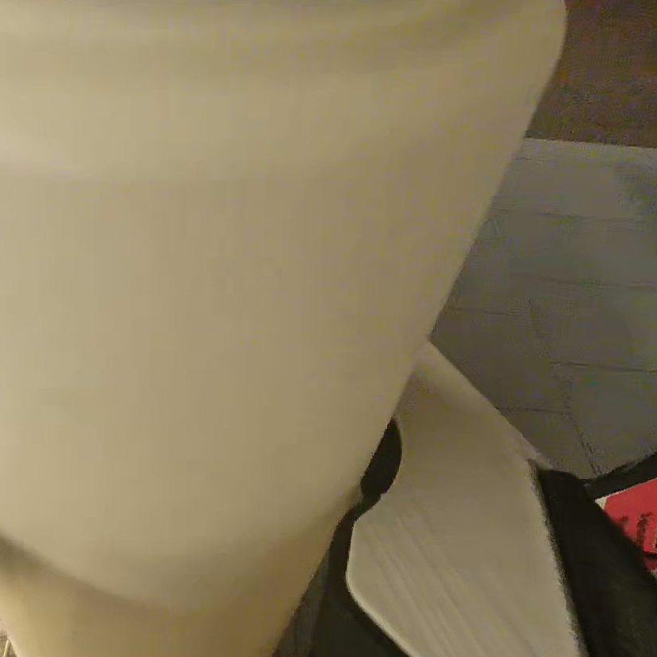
How far into the scene is point (233, 119), counting from the camera? Answer in millimeters. Tell me briefly.
Relative to the camera, point (233, 119) sits at a depth of 42 millimeters.

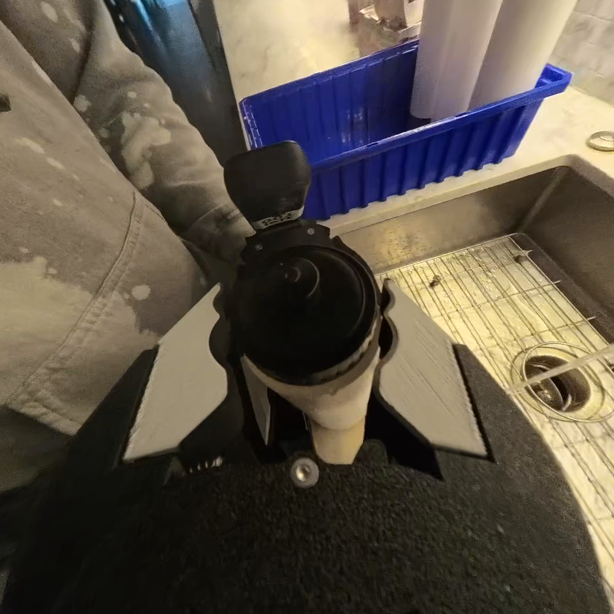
How far into the scene is point (544, 56), counting from the camera? Answer in millimeters. Tell me briefly.
Relative to the camera, point (544, 56) sits at a depth of 310 millimeters.

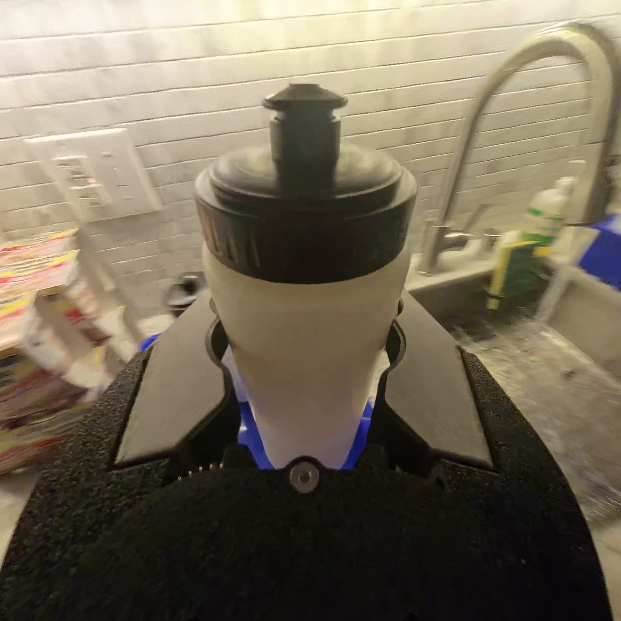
How far into the scene is point (30, 16), counting from the camera? Answer in millimeters. Tell me briefly.
Relative to the camera, point (30, 16) sits at a depth of 283 millimeters.

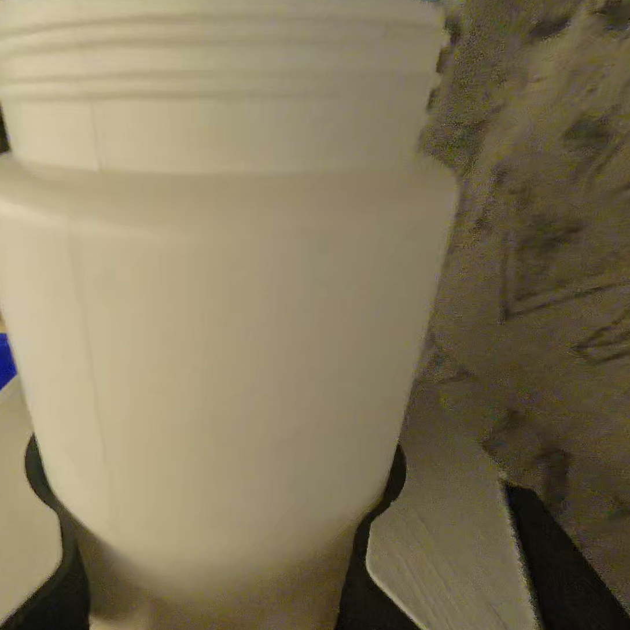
How far into the scene is point (36, 349), counting from the camera? Answer in millimeters. Tell me briefly.
Relative to the camera, point (36, 349) sits at a depth of 55 millimeters.

